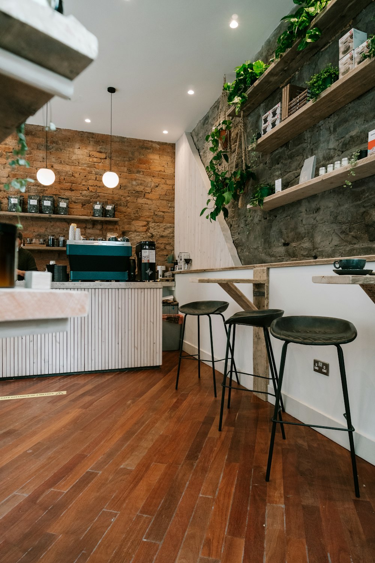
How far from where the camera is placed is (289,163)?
330 centimetres

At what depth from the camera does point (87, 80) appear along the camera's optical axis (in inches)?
178

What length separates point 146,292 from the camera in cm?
387

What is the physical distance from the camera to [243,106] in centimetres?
381

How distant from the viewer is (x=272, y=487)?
170 centimetres

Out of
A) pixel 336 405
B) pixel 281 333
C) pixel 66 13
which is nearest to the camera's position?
pixel 281 333

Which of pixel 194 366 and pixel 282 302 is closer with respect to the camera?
pixel 282 302

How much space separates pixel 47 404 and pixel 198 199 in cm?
367

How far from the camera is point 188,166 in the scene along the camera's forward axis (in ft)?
19.2

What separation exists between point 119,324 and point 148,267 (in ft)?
2.47

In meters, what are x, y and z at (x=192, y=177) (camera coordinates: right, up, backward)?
(0.09, 1.71, -5.61)

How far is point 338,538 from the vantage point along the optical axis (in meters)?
1.37

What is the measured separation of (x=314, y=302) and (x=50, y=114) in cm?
472

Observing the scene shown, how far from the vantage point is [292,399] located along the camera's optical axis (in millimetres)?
2637

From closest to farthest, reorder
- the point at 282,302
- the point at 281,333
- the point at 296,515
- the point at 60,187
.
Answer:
the point at 296,515
the point at 281,333
the point at 282,302
the point at 60,187

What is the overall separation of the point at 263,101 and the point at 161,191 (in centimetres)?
310

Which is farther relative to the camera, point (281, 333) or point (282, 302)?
point (282, 302)

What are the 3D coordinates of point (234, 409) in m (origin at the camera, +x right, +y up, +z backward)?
(0.38, -1.03, -2.73)

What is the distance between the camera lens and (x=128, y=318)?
3.81 m

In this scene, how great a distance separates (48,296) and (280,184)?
9.92 ft

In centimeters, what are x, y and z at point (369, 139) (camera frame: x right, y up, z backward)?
(119, 93, -223)

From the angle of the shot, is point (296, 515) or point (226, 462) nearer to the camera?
point (296, 515)

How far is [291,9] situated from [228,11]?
0.61 m
